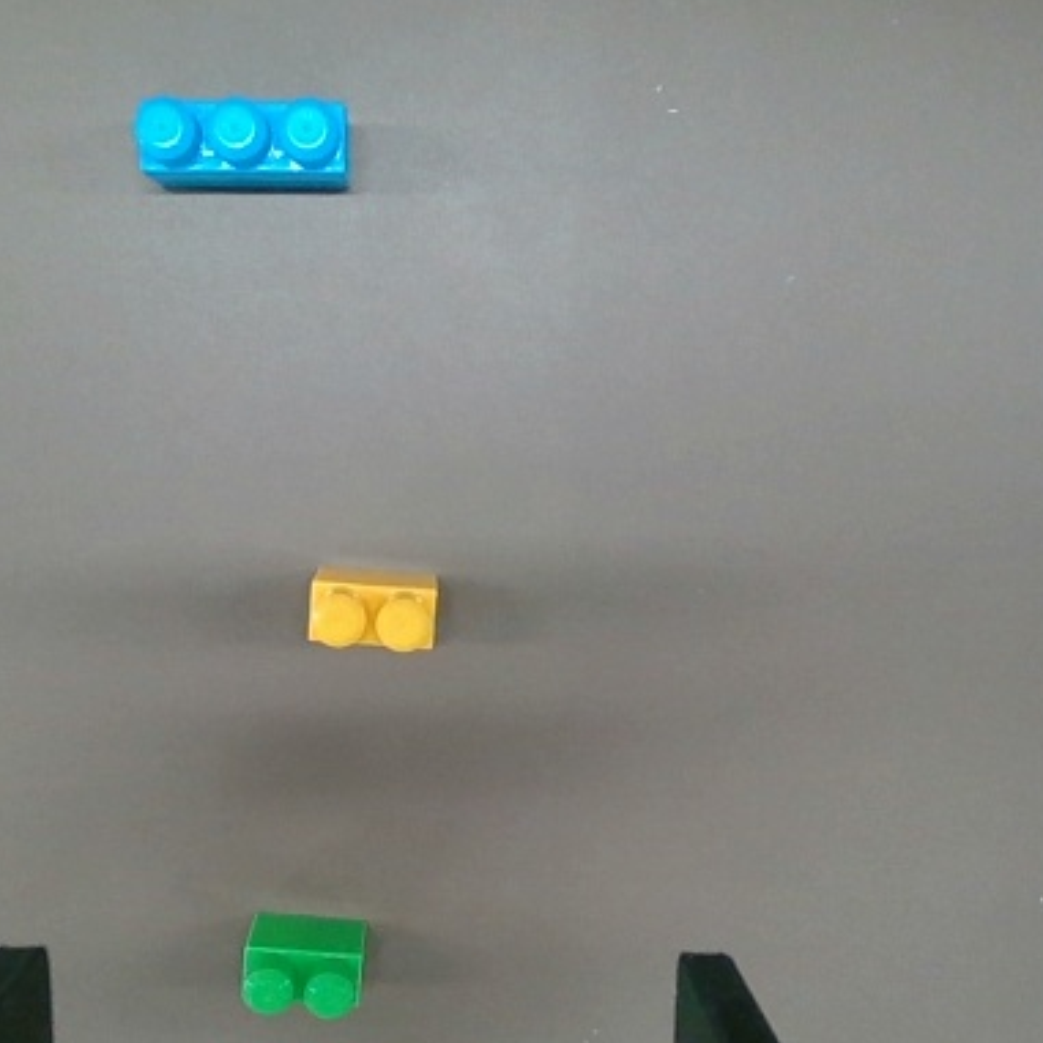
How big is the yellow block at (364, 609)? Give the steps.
True size ≈ 6.1 cm
Endpoints: (309, 606), (435, 614)
Size in pixels = √((435 − 309)² + (614 − 606)²) = 126 px
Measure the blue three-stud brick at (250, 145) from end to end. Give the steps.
True size ≈ 9.5 cm
Endpoints: (138, 145), (349, 145)
Size in pixels = 349 − 138 = 211 px
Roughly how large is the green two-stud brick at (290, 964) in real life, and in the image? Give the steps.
True size ≈ 6.4 cm
Endpoints: (243, 961), (363, 971)
Size in pixels = √((363 − 243)² + (971 − 961)²) = 120 px
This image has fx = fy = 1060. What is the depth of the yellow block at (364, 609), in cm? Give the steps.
Distance from the camera = focal length × true size ÷ size in pixels = 1060 × 6.1 ÷ 126 = 51.3 cm
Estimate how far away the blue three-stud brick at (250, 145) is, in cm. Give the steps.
Distance from the camera = focal length × true size ÷ size in pixels = 1060 × 9.5 ÷ 211 = 47.7 cm
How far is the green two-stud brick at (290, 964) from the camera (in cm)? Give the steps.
Distance from the camera = focal length × true size ÷ size in pixels = 1060 × 6.4 ÷ 120 = 56.5 cm
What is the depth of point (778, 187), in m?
0.53
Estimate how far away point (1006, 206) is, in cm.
53.2
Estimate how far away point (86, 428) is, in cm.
54.2
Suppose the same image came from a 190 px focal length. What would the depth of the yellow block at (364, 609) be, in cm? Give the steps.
Distance from the camera = focal length × true size ÷ size in pixels = 190 × 6.1 ÷ 126 = 9.2 cm
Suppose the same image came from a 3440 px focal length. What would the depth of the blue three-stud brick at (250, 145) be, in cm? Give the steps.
Distance from the camera = focal length × true size ÷ size in pixels = 3440 × 9.5 ÷ 211 = 154.9 cm
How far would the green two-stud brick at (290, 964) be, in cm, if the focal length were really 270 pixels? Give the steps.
Distance from the camera = focal length × true size ÷ size in pixels = 270 × 6.4 ÷ 120 = 14.4 cm
